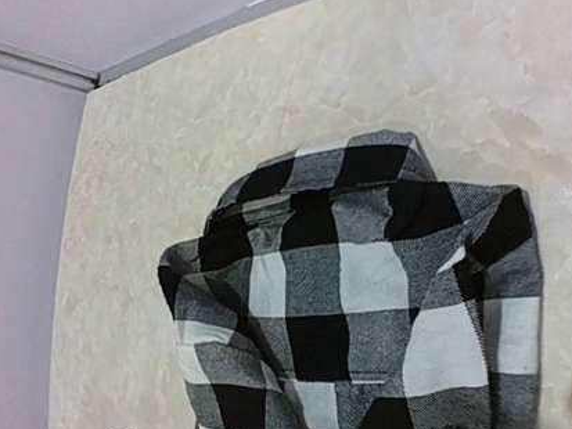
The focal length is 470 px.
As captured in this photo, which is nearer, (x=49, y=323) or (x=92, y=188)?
(x=92, y=188)

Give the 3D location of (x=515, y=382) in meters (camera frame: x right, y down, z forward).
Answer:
(0.099, 0.073, 0.179)

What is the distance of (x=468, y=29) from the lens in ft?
0.766

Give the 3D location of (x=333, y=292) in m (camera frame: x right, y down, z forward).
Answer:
(0.026, 0.043, 0.255)

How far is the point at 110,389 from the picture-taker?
1.500ft

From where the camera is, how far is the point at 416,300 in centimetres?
22.8

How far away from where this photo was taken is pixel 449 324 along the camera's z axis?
0.603ft

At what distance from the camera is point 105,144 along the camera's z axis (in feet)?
1.801

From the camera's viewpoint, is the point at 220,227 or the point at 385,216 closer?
the point at 385,216

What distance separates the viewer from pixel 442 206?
0.208 m

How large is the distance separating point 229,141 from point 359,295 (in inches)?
6.98

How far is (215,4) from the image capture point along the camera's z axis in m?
0.403

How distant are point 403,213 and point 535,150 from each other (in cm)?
7.1

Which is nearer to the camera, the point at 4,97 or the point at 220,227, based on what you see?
the point at 220,227

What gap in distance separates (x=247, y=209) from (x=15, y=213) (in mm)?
472

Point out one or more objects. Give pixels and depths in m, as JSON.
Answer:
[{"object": "shirt", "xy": [366, 327], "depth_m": 0.243}]

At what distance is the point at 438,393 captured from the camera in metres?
0.190

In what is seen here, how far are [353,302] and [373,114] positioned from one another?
4.35 inches
